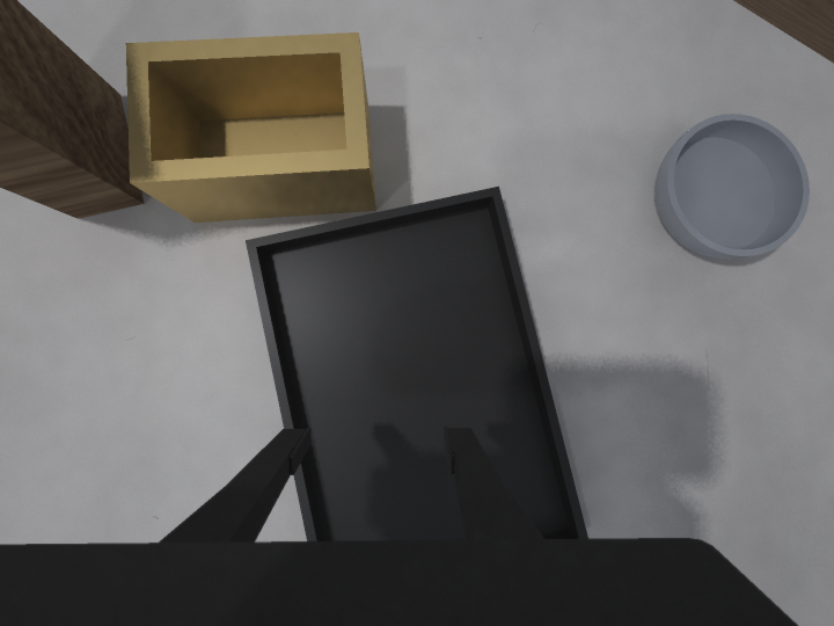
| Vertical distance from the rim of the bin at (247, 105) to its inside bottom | 4 centimeters |
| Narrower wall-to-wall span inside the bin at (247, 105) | 4 centimeters |
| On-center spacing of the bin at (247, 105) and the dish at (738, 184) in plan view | 21 centimeters |
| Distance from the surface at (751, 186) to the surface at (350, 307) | 20 centimeters |
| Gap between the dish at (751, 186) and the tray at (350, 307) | 7 centimeters |
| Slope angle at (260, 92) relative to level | 90° |
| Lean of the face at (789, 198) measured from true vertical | 7° |
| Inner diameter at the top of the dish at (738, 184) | 6 centimeters |
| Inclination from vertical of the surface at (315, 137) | 90° |
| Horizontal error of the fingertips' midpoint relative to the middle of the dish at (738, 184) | 19 centimeters |
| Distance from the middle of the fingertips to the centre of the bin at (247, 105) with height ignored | 12 centimeters |
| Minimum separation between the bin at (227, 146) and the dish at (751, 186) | 13 centimeters |
